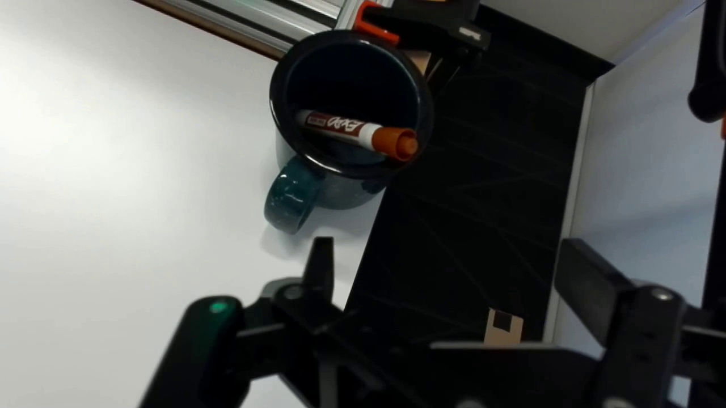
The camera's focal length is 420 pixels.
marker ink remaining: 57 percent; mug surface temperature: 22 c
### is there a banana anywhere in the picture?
no, there's no banana in view.

### how far apart the spot at (334, 126) and the point at (155, 355)
(in centimeters)
19.6 cm.

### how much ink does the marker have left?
57 percent

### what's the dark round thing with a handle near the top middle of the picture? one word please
mug

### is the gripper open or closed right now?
it's open, with a wide gap between its fingers.

